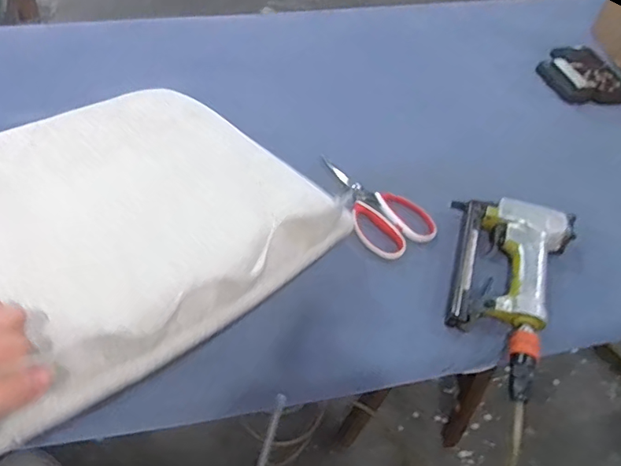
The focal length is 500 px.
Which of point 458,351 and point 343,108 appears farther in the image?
point 343,108

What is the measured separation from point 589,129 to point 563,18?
0.285 m

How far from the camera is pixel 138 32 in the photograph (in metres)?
0.852

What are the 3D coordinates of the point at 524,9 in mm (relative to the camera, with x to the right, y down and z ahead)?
(407, -428, 1001)

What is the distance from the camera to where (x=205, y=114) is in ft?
2.119

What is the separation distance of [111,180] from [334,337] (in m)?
0.305

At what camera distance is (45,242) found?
18.26 inches

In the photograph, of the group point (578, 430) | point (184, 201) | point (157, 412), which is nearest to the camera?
point (157, 412)

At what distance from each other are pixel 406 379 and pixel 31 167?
1.561 ft

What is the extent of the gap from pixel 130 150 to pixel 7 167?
0.449ft

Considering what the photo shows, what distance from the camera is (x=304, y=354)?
0.519 meters

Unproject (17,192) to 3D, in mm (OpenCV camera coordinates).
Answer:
(-311, -43, 499)

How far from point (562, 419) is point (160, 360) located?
110.4 cm

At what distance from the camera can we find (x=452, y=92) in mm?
899

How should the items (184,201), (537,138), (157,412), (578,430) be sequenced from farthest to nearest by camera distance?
(578,430) → (537,138) → (184,201) → (157,412)

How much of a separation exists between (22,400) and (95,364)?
63 millimetres

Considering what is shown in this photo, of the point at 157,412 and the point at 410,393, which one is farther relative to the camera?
the point at 410,393

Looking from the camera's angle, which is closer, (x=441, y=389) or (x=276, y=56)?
(x=276, y=56)

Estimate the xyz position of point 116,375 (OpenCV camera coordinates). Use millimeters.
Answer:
(-164, 120, 402)

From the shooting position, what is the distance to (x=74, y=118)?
0.609 meters

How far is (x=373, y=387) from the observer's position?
0.526 meters

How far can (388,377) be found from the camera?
52.8cm

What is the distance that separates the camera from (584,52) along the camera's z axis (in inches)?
37.15
